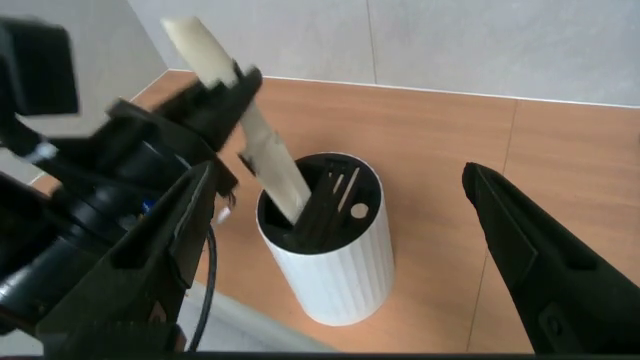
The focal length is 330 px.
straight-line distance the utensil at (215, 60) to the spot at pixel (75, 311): 24.2cm
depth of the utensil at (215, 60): 26.8cm
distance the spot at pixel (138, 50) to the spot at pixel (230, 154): 57.8cm
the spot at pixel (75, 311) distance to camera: 6.4cm
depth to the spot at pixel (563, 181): 53.0cm
